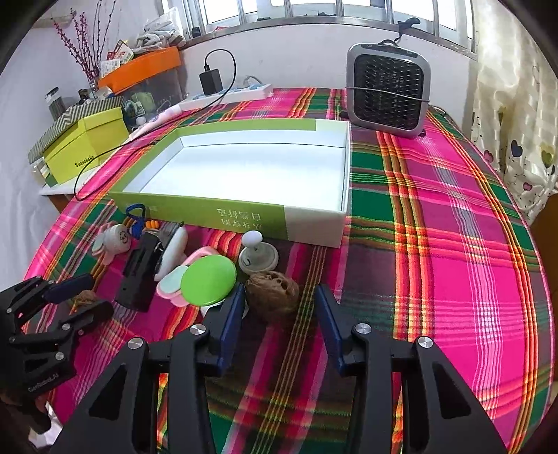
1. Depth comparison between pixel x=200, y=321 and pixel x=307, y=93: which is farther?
Looks like pixel x=307, y=93.
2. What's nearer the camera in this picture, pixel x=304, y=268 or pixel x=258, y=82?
Closer: pixel x=304, y=268
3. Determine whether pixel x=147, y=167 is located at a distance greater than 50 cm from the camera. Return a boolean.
False
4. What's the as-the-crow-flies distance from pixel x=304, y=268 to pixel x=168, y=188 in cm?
Roughly 18.3 cm.
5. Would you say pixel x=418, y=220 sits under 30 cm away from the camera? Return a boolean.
True
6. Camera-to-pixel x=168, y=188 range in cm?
22.3 cm or so.
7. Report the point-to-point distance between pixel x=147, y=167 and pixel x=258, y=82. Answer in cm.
Estimated: 43.2 cm.
